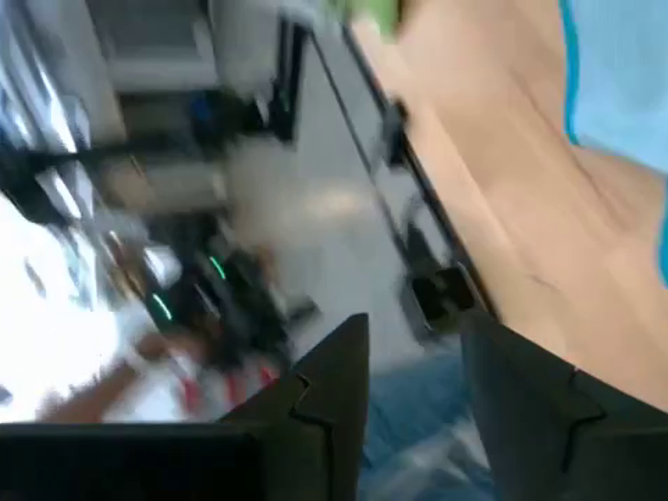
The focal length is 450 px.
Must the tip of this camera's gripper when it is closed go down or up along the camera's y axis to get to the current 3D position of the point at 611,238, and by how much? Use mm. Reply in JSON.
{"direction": "up", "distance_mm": 25}

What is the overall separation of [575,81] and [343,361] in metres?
0.17

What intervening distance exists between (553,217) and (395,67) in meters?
0.20

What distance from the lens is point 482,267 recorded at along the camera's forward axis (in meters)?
0.30

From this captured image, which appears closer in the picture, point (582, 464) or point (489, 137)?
point (582, 464)

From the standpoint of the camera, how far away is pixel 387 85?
1.261ft

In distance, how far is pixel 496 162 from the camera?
10.38 inches

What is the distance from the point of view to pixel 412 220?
1.134 feet

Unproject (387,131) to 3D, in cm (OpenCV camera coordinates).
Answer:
(4.6, -10.0, 38.0)

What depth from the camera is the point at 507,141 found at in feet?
0.82

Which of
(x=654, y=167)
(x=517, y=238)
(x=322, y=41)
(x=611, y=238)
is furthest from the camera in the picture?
(x=322, y=41)

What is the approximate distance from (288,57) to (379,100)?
0.27 meters

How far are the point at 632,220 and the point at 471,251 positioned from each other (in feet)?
0.42

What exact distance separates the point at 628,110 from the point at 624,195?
3.8 centimetres

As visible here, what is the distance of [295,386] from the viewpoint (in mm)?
69

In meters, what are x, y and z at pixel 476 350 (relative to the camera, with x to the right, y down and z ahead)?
(0.029, 0.021, 0.091)

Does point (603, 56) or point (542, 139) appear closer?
point (603, 56)

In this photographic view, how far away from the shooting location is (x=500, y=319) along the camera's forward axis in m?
0.28

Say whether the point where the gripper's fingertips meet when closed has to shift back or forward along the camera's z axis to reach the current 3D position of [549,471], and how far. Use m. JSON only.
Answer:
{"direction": "back", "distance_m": 0.045}

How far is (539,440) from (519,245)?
0.682 ft

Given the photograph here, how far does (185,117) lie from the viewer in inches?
26.61

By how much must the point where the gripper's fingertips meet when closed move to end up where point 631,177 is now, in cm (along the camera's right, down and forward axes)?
(10.6, -5.1, 7.2)

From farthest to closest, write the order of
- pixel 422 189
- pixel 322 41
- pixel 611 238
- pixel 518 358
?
pixel 322 41 > pixel 422 189 > pixel 611 238 > pixel 518 358

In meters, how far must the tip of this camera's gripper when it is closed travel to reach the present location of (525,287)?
0.18

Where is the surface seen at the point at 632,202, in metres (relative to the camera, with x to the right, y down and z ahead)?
(0.127, -0.020, 0.180)

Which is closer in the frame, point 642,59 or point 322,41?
point 642,59

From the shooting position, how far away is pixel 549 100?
0.22m
